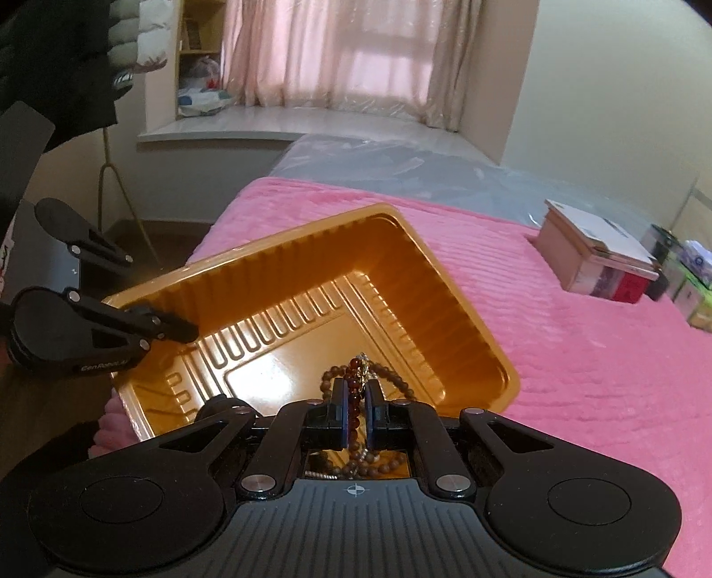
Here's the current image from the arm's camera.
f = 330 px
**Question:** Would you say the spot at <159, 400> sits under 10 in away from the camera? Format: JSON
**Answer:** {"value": true}

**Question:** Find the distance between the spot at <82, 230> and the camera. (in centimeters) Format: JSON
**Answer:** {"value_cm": 14.7}

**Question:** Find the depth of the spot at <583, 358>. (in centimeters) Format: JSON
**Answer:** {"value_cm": 35.2}

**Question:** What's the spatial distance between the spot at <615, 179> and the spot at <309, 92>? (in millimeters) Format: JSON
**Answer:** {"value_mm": 1588}

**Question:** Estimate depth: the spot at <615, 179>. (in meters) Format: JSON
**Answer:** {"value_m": 1.049}

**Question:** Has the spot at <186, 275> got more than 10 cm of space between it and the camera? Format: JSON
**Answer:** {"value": true}

